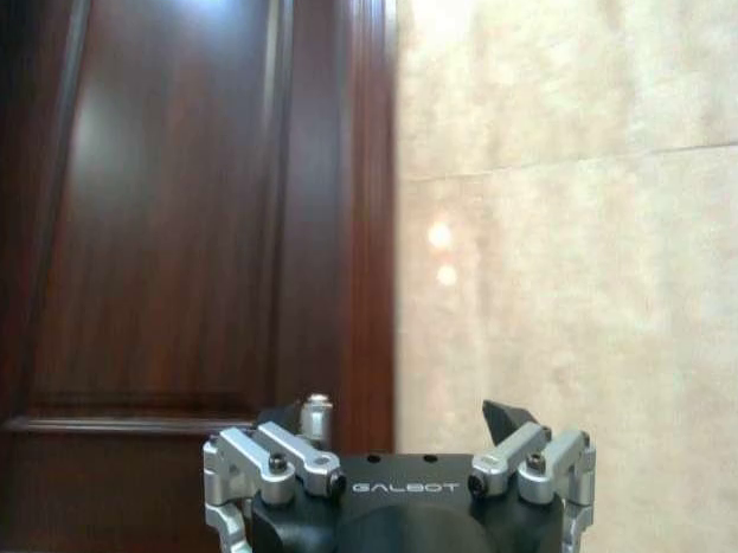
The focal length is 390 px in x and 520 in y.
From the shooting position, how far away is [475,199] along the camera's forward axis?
410mm

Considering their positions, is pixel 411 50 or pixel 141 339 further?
pixel 141 339

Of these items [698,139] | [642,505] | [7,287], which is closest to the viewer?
[642,505]

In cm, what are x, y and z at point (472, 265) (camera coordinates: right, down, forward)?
(10.7, -0.8, 39.7)

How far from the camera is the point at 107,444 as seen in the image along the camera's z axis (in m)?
0.591

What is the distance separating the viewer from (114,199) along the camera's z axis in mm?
679

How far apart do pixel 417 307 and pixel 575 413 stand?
0.536ft

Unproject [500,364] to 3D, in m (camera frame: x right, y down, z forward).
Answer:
(0.127, 0.063, 0.371)

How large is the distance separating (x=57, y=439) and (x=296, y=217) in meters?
0.471

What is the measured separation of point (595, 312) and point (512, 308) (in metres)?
0.073

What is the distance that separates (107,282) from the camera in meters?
0.642

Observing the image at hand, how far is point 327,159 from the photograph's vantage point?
57.5cm

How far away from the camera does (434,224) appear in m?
0.418

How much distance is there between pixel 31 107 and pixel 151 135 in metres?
0.295

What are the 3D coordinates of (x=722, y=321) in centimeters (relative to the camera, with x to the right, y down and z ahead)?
(30.5, 2.9, 32.8)

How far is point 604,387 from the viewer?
0.342 metres

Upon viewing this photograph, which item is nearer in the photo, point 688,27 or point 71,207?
point 688,27

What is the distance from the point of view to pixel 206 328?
582 millimetres

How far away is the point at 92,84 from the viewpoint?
737 millimetres

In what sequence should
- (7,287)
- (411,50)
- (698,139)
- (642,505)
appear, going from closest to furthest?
(642,505), (698,139), (411,50), (7,287)

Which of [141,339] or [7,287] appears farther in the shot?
[7,287]

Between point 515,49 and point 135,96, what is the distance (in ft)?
2.131

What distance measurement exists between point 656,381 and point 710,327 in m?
0.057
